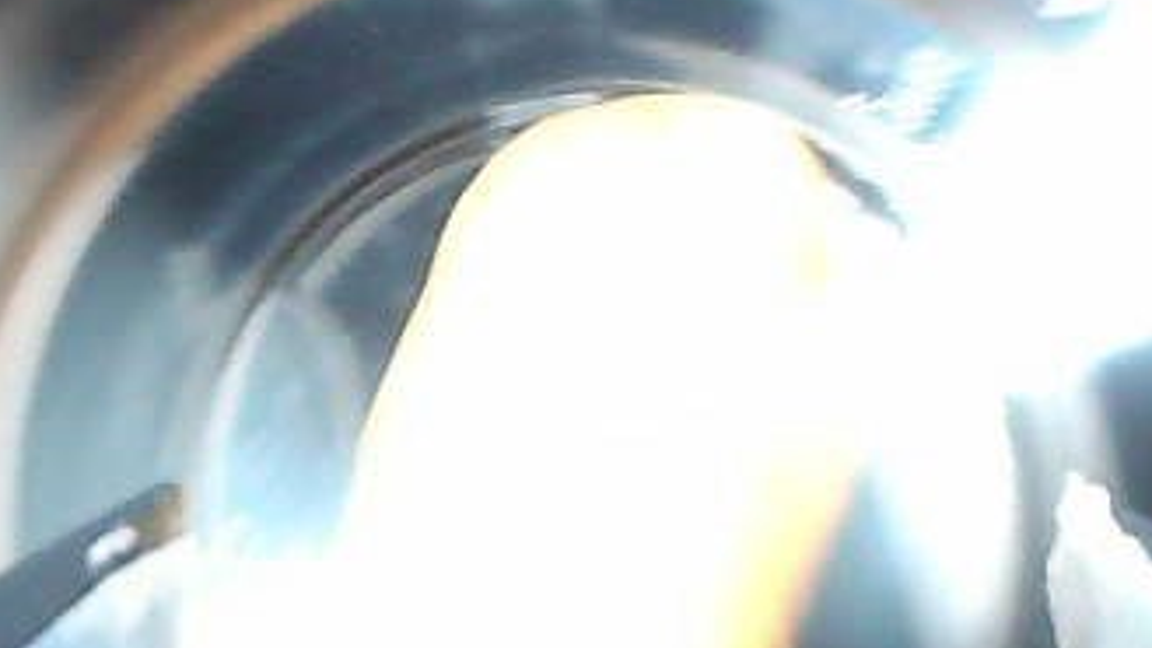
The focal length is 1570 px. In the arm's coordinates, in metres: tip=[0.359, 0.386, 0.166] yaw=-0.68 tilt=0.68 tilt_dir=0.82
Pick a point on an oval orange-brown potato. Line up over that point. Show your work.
Oval orange-brown potato: at (600, 432)
Where the gripper would land: (597, 580)
Error right in the picture ≈ 0.000 m
Error up in the picture ≈ 0.016 m
Picture right, in the arm's axes = (cos(yaw), sin(yaw)) = (cos(-0.68), sin(-0.68)) = (0.778, -0.629)
Picture up, in the arm's axes = (-sin(yaw), cos(yaw)) = (0.629, 0.778)
Move = error right × picture right + error up × picture up = 0.000 × (0.778, -0.629) + 0.016 × (0.629, 0.778) = (0.010, 0.012) m
Target = tip + move = (0.359, 0.386) + (0.010, 0.012) = (0.369, 0.398) m
Distance to move = √(0.010² + 0.012²) = 0.016 m
Already lined up (within 0.02 m)? 0.016 < 0.02, so yes
